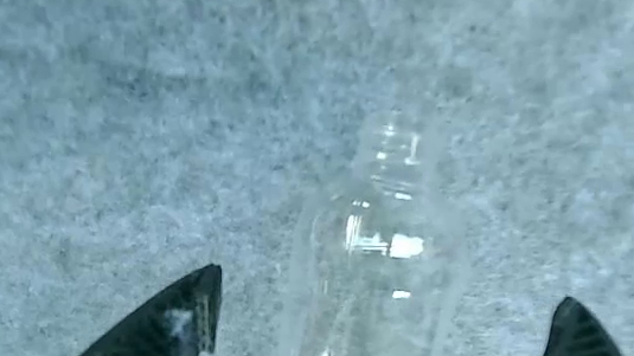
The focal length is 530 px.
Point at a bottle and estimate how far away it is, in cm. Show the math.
Position in the image: (373, 284)
Edges: (288, 283), (453, 304)
Apparent size = √((453 − 288)² + (304 − 283)²) = 166 px
Actual size ≈ 5.0 cm
Distance = focal length × actual size / apparent size = 530 × 5.0 / 166 = 16.0 cm
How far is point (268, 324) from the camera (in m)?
0.17
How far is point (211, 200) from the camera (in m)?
0.15
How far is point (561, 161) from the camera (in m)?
0.14
